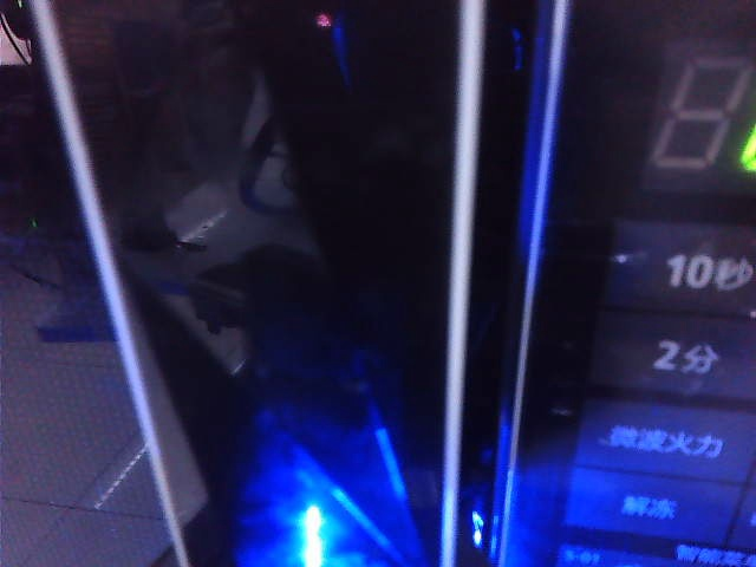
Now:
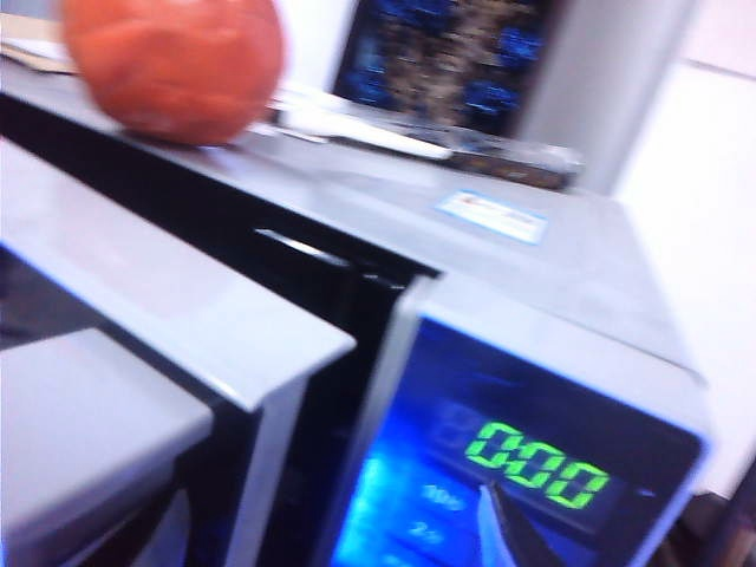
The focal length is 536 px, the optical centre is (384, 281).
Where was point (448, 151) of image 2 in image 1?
out of view
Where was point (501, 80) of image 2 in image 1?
out of view
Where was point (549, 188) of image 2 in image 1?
out of view
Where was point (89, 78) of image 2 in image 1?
out of view
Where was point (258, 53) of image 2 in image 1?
out of view
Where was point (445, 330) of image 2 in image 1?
out of view
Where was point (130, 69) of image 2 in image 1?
out of view
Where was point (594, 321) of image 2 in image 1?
out of view
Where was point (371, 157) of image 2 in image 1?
out of view
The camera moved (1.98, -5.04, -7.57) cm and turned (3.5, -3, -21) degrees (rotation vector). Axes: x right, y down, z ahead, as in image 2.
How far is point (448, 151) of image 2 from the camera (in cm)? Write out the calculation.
Match in image 1: out of view, so can't triangulate
Estimated depth: about 30.7 cm
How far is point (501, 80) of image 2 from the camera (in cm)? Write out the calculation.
Match in image 1: out of view, so can't triangulate
Estimated depth: about 57.7 cm
